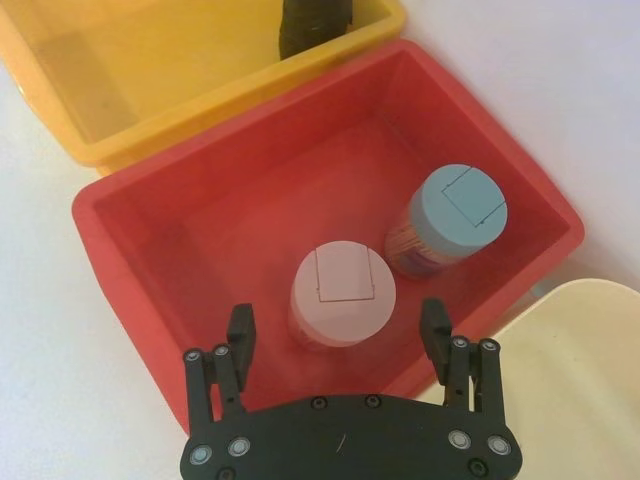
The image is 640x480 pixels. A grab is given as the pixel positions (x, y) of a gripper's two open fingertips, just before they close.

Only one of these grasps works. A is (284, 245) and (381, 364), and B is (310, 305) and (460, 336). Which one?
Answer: A

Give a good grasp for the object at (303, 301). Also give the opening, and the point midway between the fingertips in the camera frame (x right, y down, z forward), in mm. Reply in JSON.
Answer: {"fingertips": [[289, 255], [385, 344]], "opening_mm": 71, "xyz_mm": [8, 32, 215]}

